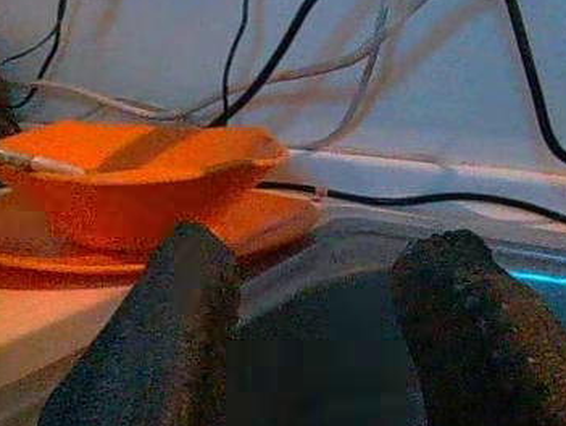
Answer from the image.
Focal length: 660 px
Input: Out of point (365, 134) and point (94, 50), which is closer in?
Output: point (365, 134)
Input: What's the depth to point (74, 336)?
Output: about 10.8 in
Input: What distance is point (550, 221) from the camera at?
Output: about 17.2 in
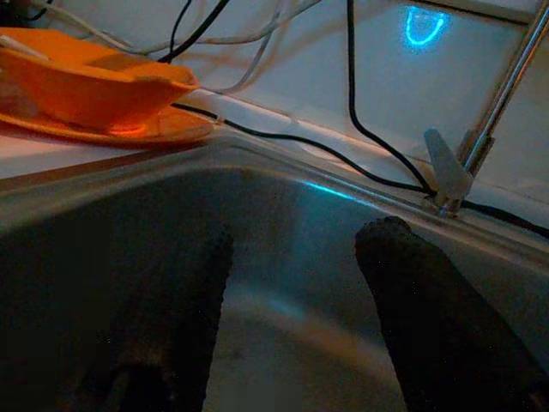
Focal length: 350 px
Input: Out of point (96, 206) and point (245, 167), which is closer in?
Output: point (96, 206)
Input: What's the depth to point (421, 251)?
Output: about 3.2 in
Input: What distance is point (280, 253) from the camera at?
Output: about 14.8 in
